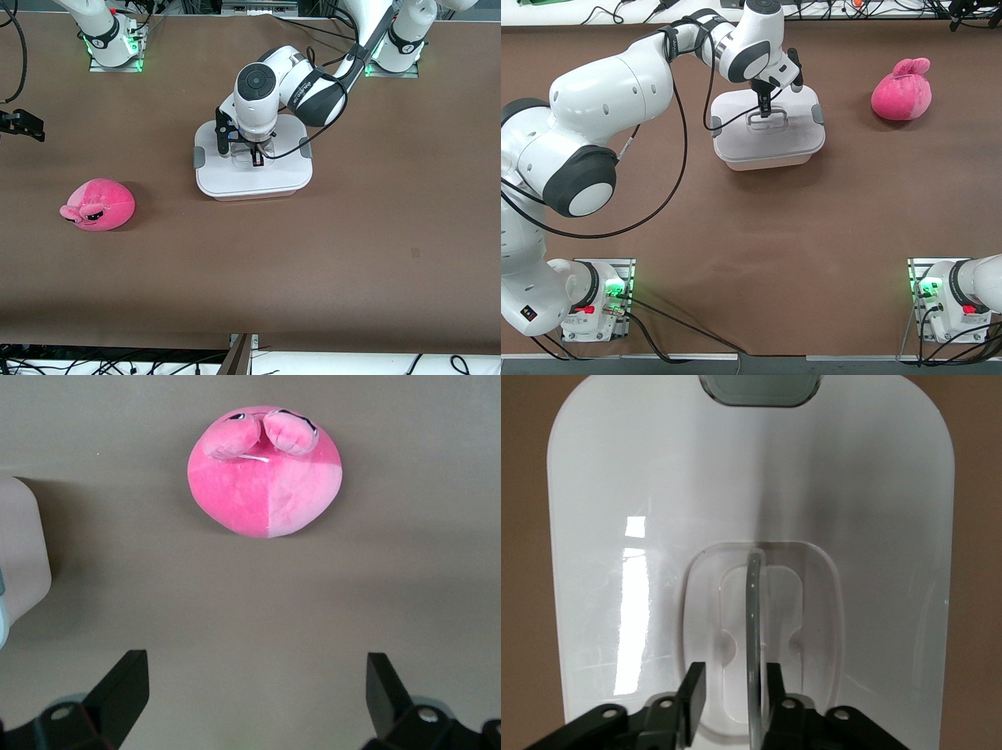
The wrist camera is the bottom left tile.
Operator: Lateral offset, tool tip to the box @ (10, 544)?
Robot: Left by 30.3 cm.
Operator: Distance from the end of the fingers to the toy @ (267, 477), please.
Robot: Around 25.3 cm.
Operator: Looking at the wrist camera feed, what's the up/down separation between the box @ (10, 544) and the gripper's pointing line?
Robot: Up by 0.9 cm.
